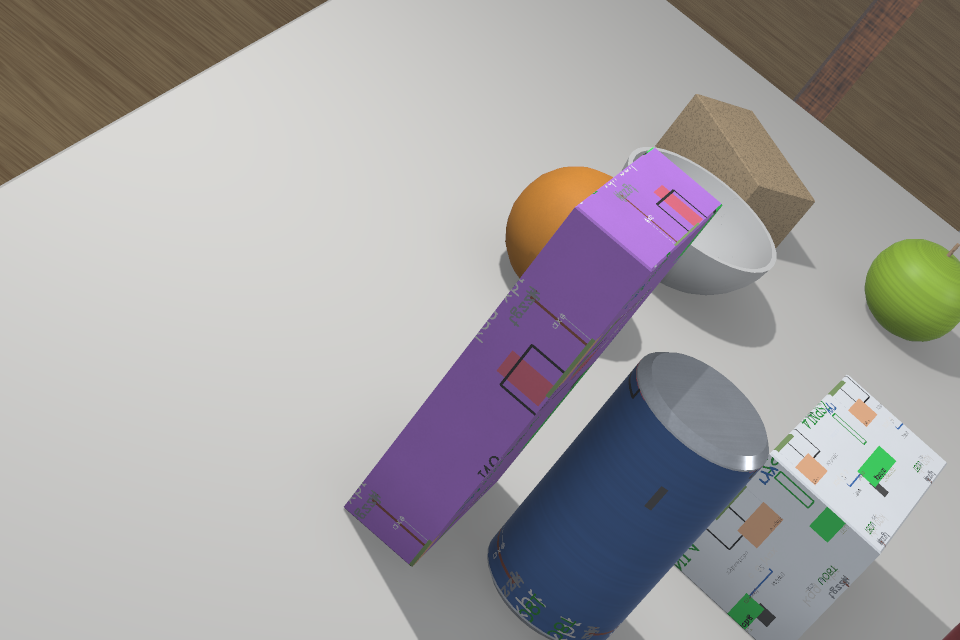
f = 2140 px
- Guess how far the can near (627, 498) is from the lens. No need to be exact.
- approximately 87 cm
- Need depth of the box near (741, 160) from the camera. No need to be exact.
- approximately 130 cm
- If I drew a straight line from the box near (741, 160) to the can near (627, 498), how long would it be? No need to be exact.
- approximately 48 cm
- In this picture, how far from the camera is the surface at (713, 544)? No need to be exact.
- approximately 100 cm
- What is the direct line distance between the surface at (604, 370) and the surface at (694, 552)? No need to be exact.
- approximately 14 cm
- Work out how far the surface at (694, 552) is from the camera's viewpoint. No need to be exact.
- approximately 100 cm
